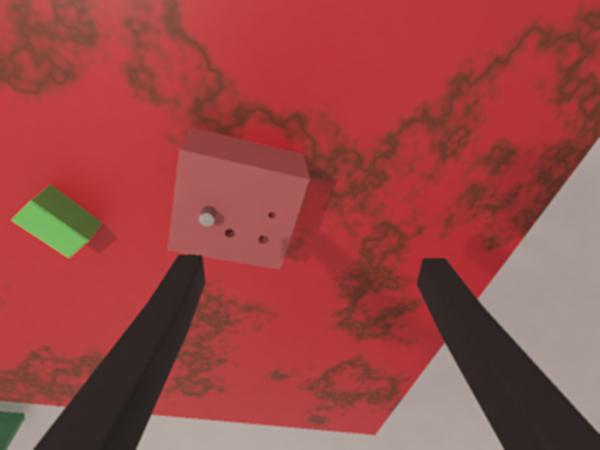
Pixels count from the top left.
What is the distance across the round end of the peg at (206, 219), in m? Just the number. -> 0.008
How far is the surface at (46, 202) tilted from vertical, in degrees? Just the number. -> 1
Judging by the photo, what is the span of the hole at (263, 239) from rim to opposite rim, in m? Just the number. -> 0.006
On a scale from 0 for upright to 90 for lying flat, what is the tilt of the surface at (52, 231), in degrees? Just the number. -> 90
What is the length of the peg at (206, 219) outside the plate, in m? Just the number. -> 0.008
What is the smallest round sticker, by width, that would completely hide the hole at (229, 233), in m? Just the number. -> 0.006
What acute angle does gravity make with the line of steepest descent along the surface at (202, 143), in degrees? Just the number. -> 0
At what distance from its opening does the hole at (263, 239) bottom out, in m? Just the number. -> 0.005
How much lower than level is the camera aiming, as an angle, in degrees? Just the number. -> 58
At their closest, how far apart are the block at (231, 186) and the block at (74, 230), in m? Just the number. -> 0.051
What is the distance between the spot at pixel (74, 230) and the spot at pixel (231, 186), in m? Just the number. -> 0.105
